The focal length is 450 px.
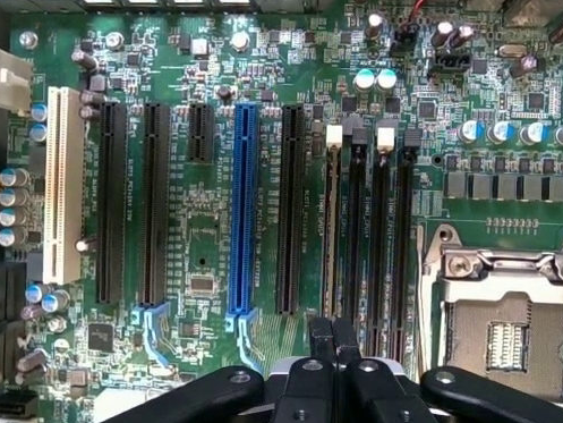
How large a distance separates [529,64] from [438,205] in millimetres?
67

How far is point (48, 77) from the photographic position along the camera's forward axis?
8.19 inches

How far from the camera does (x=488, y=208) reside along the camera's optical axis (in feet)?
0.62

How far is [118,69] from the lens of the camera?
0.672 feet

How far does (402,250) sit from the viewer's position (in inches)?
7.43

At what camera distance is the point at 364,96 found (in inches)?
7.60

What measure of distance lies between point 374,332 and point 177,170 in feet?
0.37

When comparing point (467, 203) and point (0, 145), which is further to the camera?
point (0, 145)

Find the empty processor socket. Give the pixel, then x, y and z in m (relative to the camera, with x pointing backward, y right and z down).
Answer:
(514, 319), at (-0.186, 0.099, 0.046)

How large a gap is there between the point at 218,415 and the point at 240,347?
0.308 feet

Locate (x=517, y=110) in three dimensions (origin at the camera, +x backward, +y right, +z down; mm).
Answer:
(-186, 101, -43)

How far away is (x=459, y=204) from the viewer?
19.0 cm

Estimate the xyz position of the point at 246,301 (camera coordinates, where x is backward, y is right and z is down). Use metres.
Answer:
(-0.192, -0.015, 0.038)

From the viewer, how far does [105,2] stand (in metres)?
0.20

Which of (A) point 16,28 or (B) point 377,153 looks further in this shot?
(A) point 16,28

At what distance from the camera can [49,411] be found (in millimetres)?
213

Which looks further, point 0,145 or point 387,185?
point 0,145

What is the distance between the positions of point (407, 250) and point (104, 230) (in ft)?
0.43
